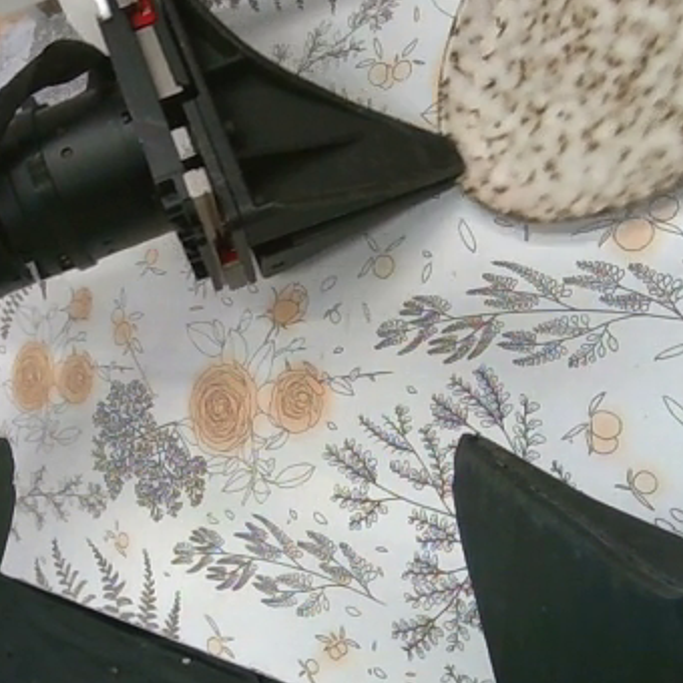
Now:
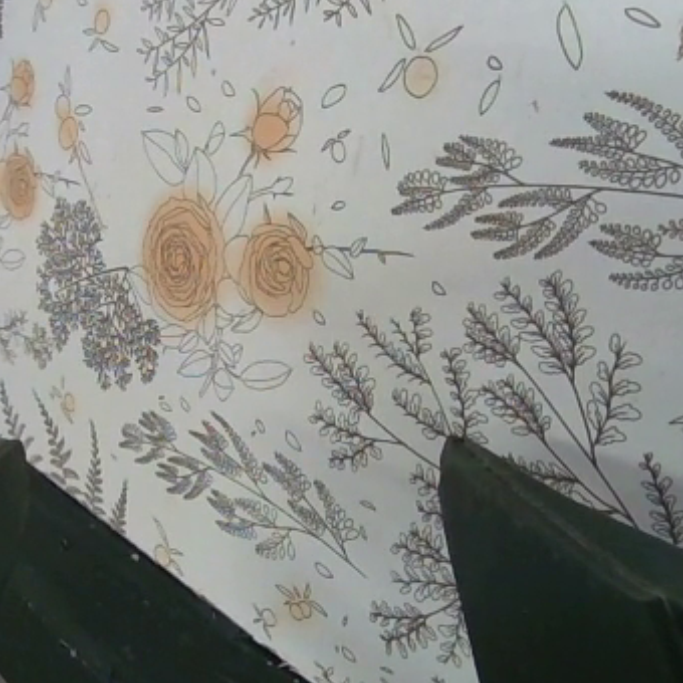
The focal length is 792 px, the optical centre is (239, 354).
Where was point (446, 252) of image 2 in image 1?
[413, 366]
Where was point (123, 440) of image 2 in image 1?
[175, 558]
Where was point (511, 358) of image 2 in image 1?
[463, 423]
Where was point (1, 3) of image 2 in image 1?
hidden
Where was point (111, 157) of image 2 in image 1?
[160, 345]
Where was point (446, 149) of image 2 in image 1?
[405, 305]
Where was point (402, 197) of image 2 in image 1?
[381, 338]
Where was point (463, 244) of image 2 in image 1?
[423, 359]
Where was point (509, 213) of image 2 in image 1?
[448, 336]
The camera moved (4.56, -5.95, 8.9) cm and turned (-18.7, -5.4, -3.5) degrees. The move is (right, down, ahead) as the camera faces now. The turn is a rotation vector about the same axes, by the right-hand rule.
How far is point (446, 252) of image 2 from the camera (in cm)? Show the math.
Same point in image 1: (413, 366)
Lens distortion: small
Corrected for the turn = (413, 366) rotated by (18.7, 5.4, 3.5) degrees = (512, 110)
Parallax in y = 110 - 252 = -142 px
Pixels from centre = 110 - 354 = -244 px
Depth = (focal length * move down - pixels from centre * move ahead) / parallax = (792 * (-5.95) - (-244) * 8.9) / (-142) = (-4712.4 - (-2171.6)) / (-142) = -2540.8 / (-142) = 17.9 cm
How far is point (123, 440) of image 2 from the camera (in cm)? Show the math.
Same point in image 1: (175, 558)
Lens distortion: small
Corrected for the turn = (175, 558) rotated by (18.7, 5.4, 3.5) degrees = (247, 293)
Parallax in y = 293 - 440 = -147 px
Pixels from centre = 293 - 354 = -61 px
Depth = (focal length * move down - pixels from centre * move ahead) / parallax = (792 * (-5.95) - (-61) * 8.9) / (-147) = (-4712.4 - (-542.9)) / (-147) = -4169.5 / (-147) = 28.4 cm
